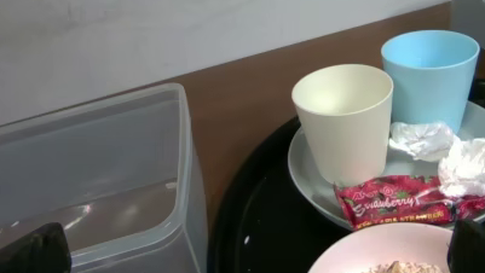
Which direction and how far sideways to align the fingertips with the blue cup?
right 15.2 cm
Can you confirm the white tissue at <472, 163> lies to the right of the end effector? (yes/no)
yes
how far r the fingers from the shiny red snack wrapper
around 22.2 cm
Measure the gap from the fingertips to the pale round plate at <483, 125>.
around 32.2 cm
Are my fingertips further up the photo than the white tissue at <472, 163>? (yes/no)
no
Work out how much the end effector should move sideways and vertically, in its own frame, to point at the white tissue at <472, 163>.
right 16.4 cm, down 10.3 cm
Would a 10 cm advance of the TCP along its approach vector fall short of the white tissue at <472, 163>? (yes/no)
yes
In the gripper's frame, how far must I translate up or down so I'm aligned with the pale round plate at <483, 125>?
down 9.8 cm
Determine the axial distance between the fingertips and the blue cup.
around 26.9 cm
